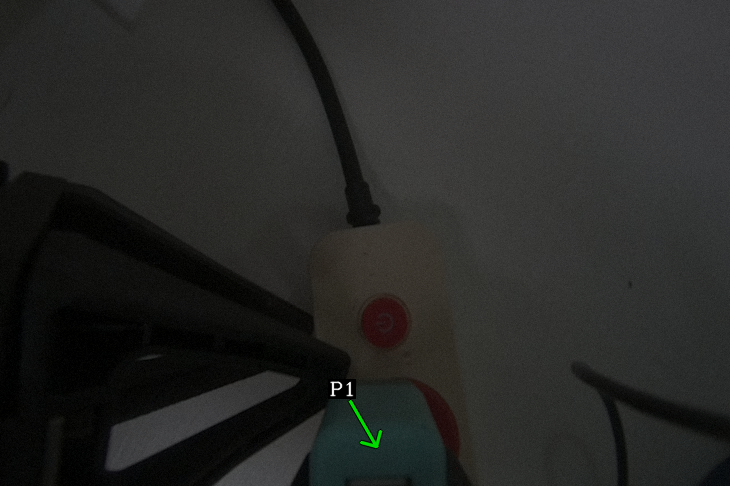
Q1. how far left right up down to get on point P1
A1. Adjust 0.0 cm left and 2.5 cm up.

